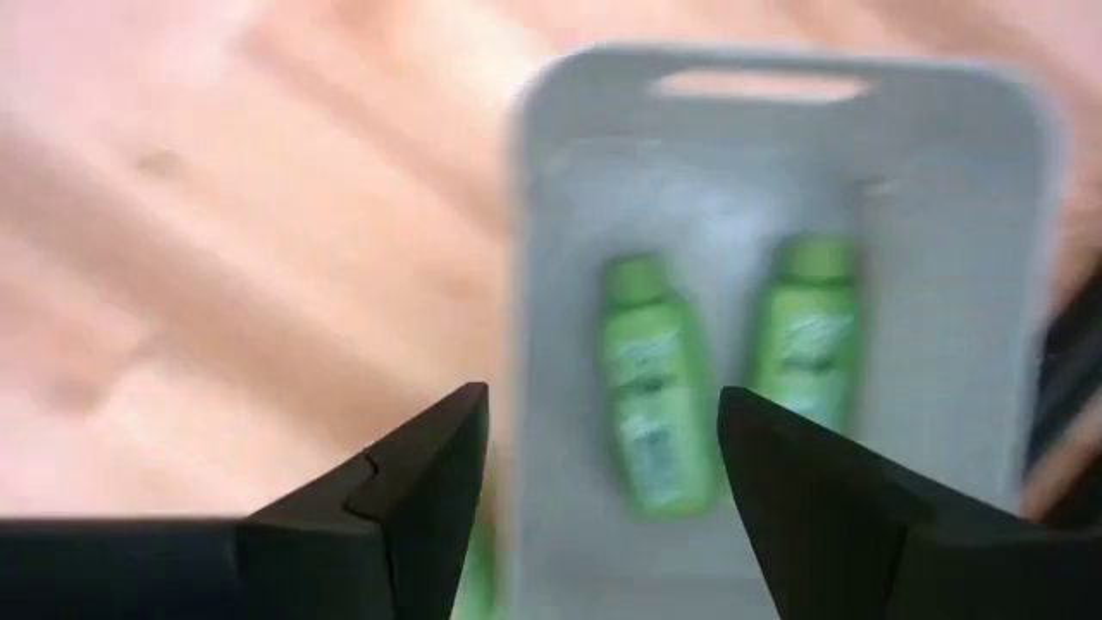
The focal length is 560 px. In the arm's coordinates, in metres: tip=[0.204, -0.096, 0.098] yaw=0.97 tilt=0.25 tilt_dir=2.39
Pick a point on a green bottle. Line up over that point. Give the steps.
Green bottle: at (651, 345)
Going straight down, the gripper lands at: (566, 328)
Offset right in the picture ≈ 0.028 m
Offset up in the picture ≈ -0.002 m
Picture right, in the arm's axes = (cos(yaw), sin(yaw)) = (cos(0.97), sin(0.97)) = (0.565, 0.825)
Picture up, in the arm's axes = (-sin(yaw), cos(yaw)) = (-0.825, 0.565)
Move = offset right · picture right + offset up · picture up = 0.028 · (0.565, 0.825) + (-0.002) · (-0.825, 0.565) = (0.017, 0.022) m
Target = tip + move = (0.204, -0.096) + (0.017, 0.022) = (0.221, -0.074) m
Length of the move = √(0.017² + 0.022²) = 0.028 m
Lined up to begin with (within 0.02 m)? 0.028 ≥ 0.02, so no
